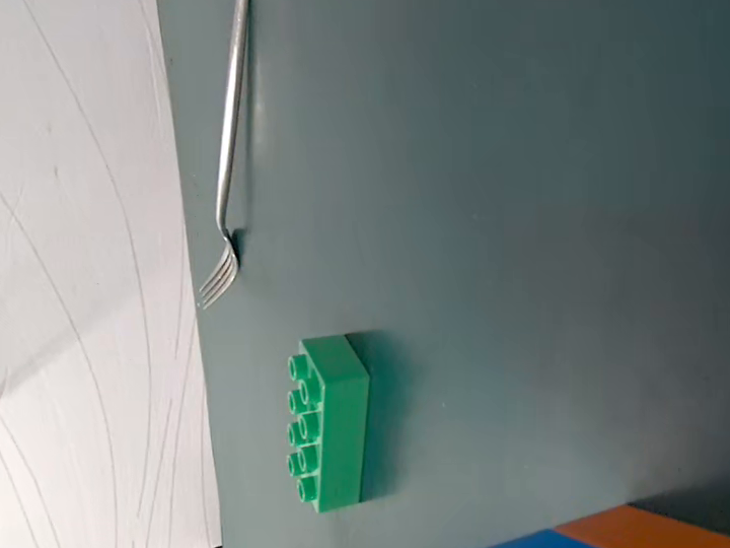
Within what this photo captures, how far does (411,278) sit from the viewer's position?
225mm

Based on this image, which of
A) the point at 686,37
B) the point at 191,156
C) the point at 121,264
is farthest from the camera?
the point at 121,264

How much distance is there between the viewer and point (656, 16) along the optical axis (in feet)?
0.412

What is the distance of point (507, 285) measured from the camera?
17.2cm

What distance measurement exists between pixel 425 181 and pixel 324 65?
101mm

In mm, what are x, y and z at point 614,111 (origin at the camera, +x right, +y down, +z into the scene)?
(50, -29, 135)

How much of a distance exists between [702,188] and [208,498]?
796mm

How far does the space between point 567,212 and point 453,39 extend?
0.067 metres

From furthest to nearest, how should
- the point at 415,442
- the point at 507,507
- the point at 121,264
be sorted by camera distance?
the point at 121,264 → the point at 415,442 → the point at 507,507

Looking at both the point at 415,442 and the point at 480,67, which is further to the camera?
the point at 415,442

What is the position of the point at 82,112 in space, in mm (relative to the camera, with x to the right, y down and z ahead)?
(-272, -142, 749)

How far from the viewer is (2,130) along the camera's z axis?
73.5 centimetres

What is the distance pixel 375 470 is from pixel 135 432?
0.602 m

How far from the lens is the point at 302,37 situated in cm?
32.0

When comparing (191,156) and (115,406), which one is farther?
(115,406)

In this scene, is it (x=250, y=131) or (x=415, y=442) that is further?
(x=250, y=131)

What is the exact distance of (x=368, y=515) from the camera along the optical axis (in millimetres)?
275

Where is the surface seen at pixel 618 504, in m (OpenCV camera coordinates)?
(0.055, 0.046, 0.135)

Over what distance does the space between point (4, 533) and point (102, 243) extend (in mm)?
317

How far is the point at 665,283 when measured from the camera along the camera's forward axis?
0.123 m

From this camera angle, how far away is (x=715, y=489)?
111 mm

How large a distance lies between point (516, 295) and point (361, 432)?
124 millimetres

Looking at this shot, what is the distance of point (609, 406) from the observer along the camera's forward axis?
137 millimetres
